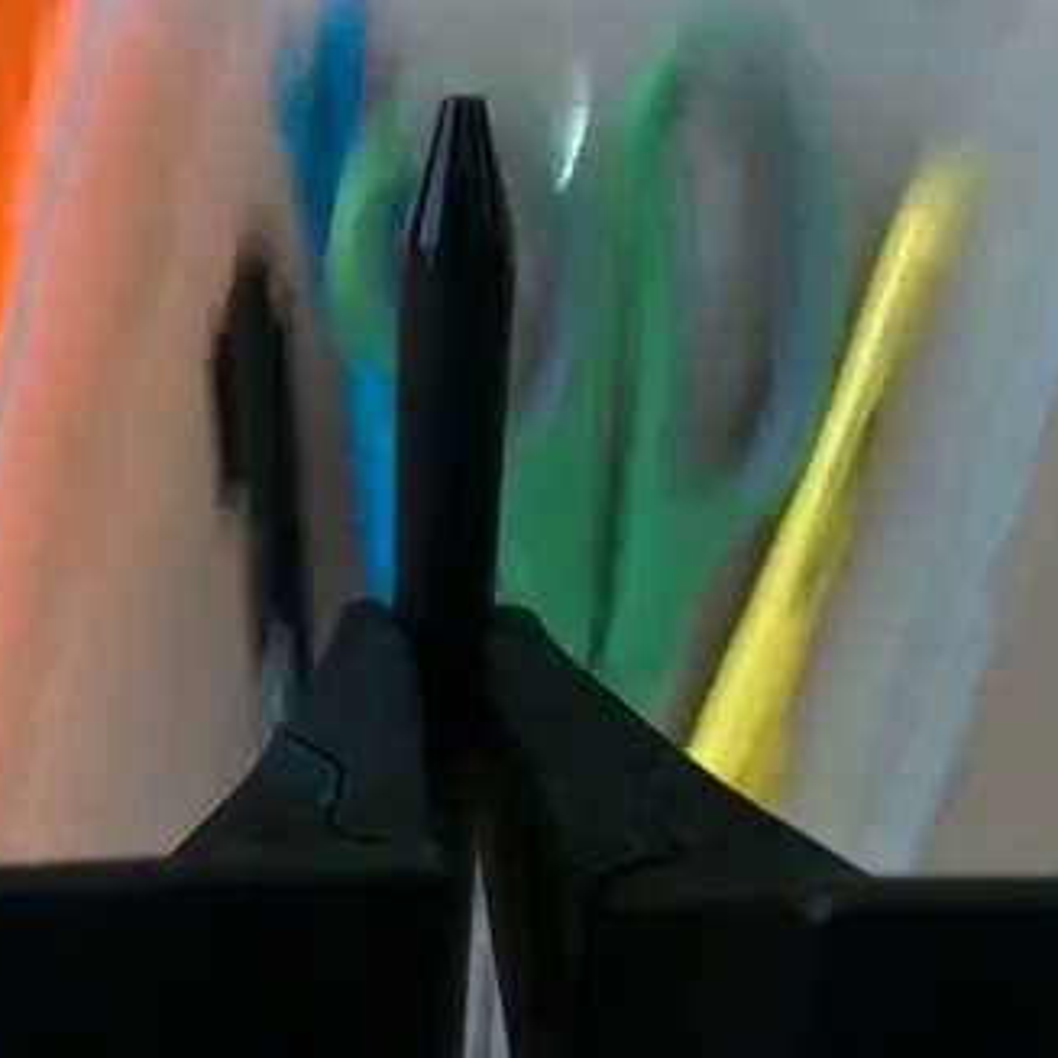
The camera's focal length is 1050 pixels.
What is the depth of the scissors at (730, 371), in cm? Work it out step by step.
Actual size ≈ 4.5 cm
Edge pixels: (559, 309), (824, 405)
Size in the image = sqrt((824 - 559)^2 + (405 - 309)^2) = 282 px
Depth = focal length * actual size / size in the image = 1050 * 4.5 / 282 = 16.8 cm
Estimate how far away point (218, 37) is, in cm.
17.2
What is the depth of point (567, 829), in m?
0.07
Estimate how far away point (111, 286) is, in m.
0.18
